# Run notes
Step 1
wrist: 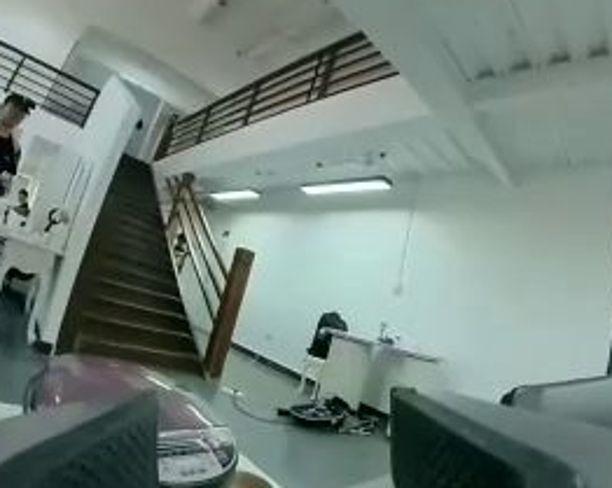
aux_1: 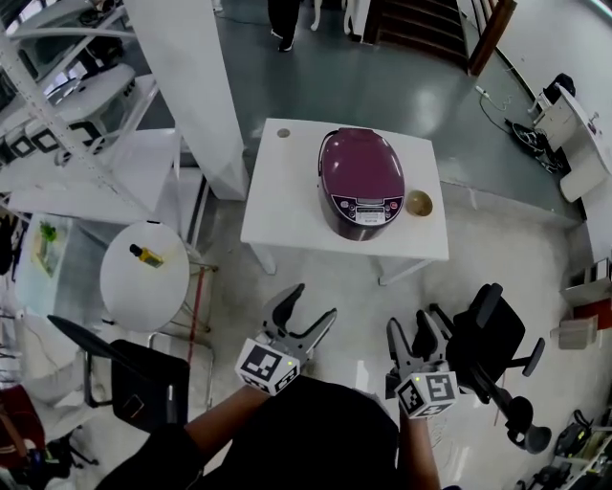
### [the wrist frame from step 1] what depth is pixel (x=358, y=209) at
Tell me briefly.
Pixel (x=358, y=209) appears at a camera distance of 421 centimeters.

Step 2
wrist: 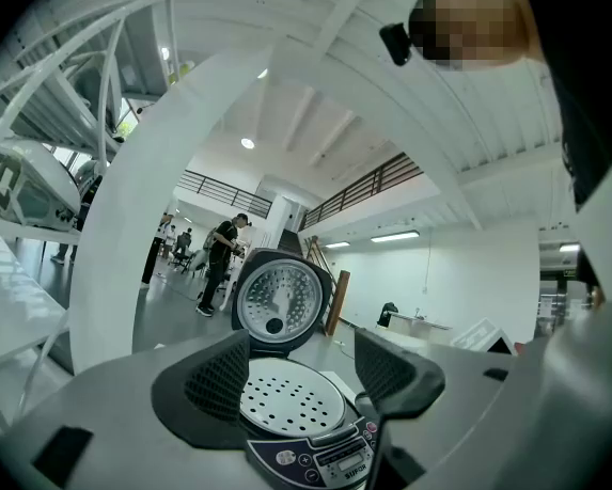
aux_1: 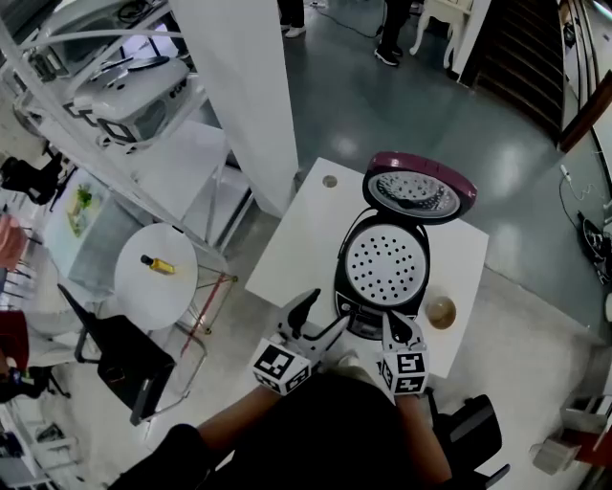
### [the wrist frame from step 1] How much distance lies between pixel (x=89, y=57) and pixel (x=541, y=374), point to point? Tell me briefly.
As the crow flies, pixel (x=89, y=57) to pixel (x=541, y=374) is 839 centimeters.

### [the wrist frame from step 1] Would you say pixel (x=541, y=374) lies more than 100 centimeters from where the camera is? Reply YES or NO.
YES

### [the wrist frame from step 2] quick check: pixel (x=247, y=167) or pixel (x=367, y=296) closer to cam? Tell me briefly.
Comparing pixel (x=247, y=167) and pixel (x=367, y=296), the smaller distance from the camera belongs to pixel (x=367, y=296).

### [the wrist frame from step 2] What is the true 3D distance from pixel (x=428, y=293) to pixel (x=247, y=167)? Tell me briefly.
The segment joining pixel (x=428, y=293) and pixel (x=247, y=167) has a length of 760 centimeters.

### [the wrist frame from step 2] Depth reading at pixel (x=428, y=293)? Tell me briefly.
Pixel (x=428, y=293) lies at roughly 250 centimeters from the camera.

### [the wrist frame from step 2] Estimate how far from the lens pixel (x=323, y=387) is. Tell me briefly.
Pixel (x=323, y=387) appears at a camera distance of 29 centimeters.

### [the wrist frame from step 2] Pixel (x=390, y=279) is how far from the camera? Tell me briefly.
The depth of pixel (x=390, y=279) is 342 centimeters.

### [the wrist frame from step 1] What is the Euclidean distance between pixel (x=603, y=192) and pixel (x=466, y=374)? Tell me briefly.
Between pixel (x=603, y=192) and pixel (x=466, y=374), the distance is 193 centimeters.

